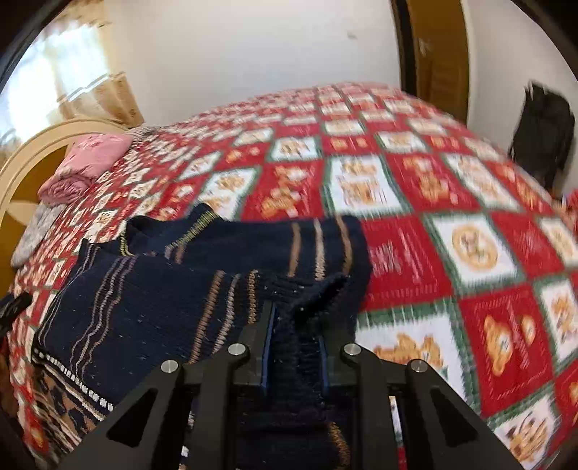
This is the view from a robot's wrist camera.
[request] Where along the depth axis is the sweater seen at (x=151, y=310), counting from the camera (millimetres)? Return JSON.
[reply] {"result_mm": 152}
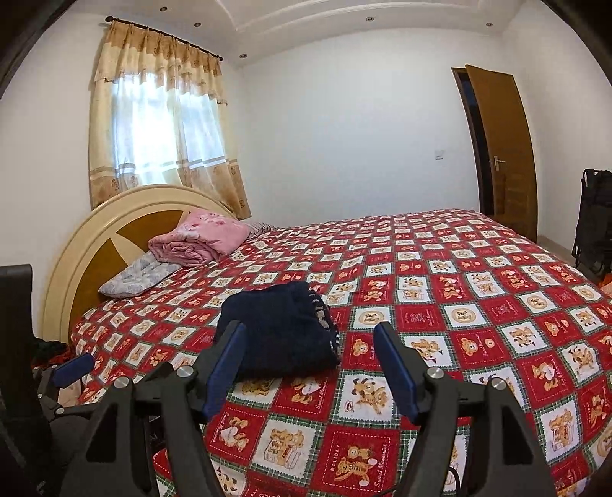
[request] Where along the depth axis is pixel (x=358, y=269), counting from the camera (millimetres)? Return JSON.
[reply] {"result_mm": 693}
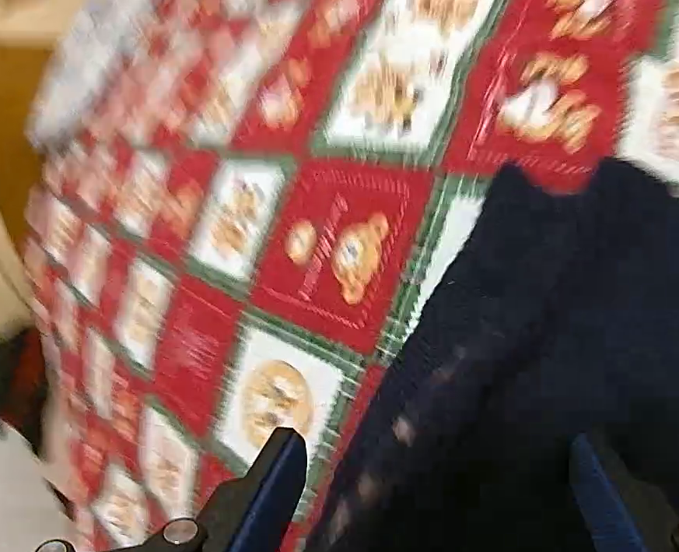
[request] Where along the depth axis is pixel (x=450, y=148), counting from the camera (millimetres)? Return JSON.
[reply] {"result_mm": 228}
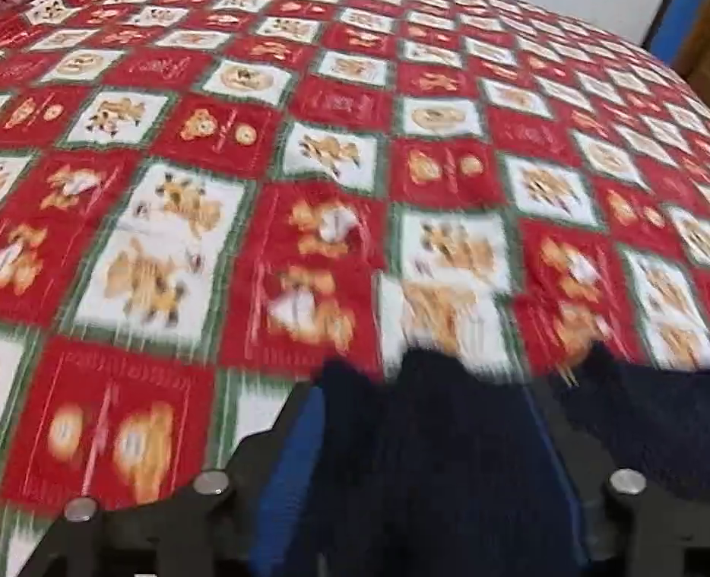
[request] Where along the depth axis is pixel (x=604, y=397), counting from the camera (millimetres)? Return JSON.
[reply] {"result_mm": 214}
